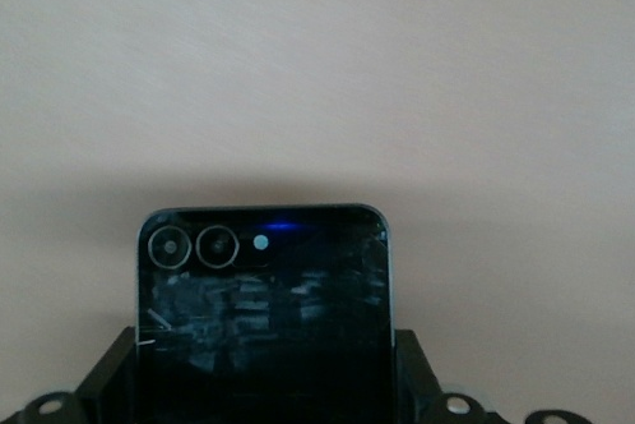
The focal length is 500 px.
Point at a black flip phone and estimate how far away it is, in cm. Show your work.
Location: (265, 333)
Edges: (137, 336), (393, 332)
Apparent span = √((393 − 137)² + (336 − 332)²) = 256 px
Real span ≈ 7.0 cm
Depth = focal length × real span / apparent span = 500 × 7.0 / 256 = 13.7 cm
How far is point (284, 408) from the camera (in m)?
0.132
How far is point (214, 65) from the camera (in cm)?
20.7
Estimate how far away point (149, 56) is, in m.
0.205
